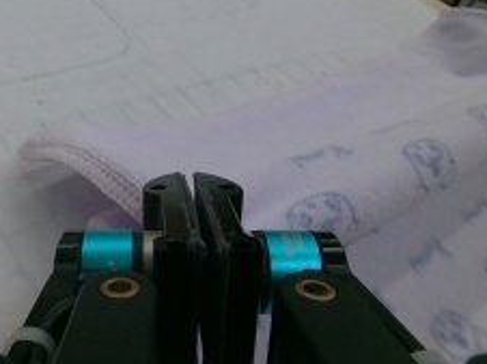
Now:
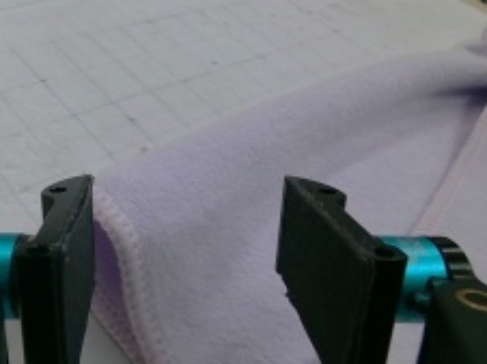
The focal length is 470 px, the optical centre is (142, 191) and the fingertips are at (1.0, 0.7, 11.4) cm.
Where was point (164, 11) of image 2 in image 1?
[221, 71]
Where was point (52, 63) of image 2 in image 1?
[118, 128]
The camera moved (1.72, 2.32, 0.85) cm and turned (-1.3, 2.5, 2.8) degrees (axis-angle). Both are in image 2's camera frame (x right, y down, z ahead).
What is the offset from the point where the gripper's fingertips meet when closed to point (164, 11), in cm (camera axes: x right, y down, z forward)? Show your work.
Same point in image 1: (221, 71)
Lens distortion: small
Corrected for the turn = (221, 71) rotated by (1.3, -2.5, -2.8) degrees = (194, 57)
Parallax in y = 57 - 11 = 46 px
Pixels from centre = 57 - 191 = -134 px
Depth = (focal length * move down - pixels from centre * move ahead) / parallax = (470 * 2.32 - (-134) * 0.85) / 46 = (1090.4 - (-113.9)) / 46 = 1204.3 / 46 = 26.2 cm
Right of the camera = (x - centre x) * depth / focal length = (164 - 142) * 26.2 / 470 = 1.2 cm
Down from the camera = (y - centre y) * depth / focal length = (11 - 191) * 26.2 / 470 = -10.0 cm
Offset = (right, down, depth) - fingertips = (1.2, -10.0, 26.2) - (1.0, 0.7, 11.4) = (0.2, -10.7, 14.8) cm
Between the fingers? no
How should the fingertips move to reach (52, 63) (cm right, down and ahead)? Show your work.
Same point in image 1: (118, 128)
Lens distortion: small
Corrected for the turn = (118, 128) rotated by (1.3, -2.5, -2.8) degrees = (94, 119)
Parallax in y = 119 - 63 = 56 px
Pixels from centre = 119 - 191 = -72 px
Depth = (focal length * move down - pixels from centre * move ahead) / parallax = (470 * 2.32 - (-72) * 0.85) / 56 = (1090.4 - (-61.2)) / 56 = 1151.6 / 56 = 20.6 cm
Right of the camera = (x - centre x) * depth / focal length = (52 - 142) * 20.6 / 470 = -3.9 cm
Down from the camera = (y - centre y) * depth / focal length = (63 - 191) * 20.6 / 470 = -5.6 cm
Offset = (right, down, depth) - fingertips = (-3.9, -5.6, 20.6) - (1.0, 0.7, 11.4) = (-4.9, -6.3, 9.2) cm
Between the fingers? no
